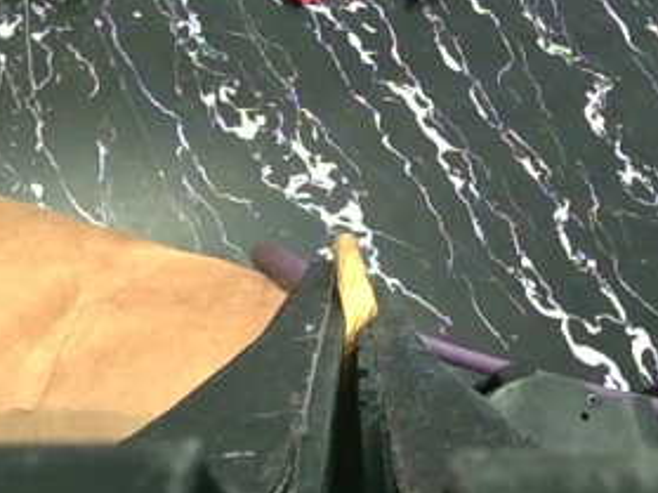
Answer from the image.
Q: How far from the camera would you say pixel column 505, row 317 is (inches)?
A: 22.4
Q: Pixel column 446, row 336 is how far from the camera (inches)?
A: 21.5
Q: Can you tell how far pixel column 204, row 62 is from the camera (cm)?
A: 57.9
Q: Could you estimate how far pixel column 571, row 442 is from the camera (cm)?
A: 27.4
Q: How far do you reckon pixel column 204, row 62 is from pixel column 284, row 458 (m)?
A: 0.525
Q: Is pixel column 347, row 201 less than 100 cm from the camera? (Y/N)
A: Y
